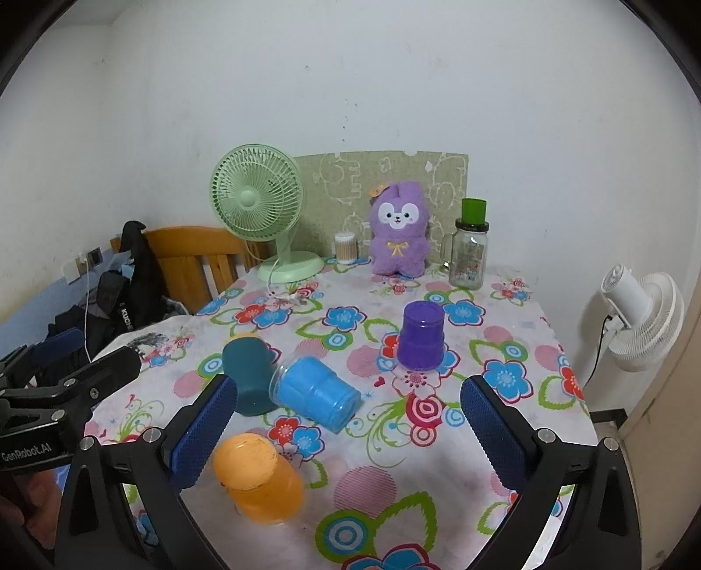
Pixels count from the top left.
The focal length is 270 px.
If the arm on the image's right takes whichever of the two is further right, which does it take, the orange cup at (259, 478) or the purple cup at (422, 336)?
the purple cup
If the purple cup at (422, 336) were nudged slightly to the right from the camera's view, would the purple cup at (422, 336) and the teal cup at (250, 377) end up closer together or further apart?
further apart
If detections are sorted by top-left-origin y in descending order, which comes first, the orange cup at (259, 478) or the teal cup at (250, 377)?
the orange cup
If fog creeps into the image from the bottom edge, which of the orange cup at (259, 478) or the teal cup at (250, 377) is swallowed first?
the orange cup
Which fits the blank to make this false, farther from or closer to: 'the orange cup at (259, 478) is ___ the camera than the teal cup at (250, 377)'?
farther from
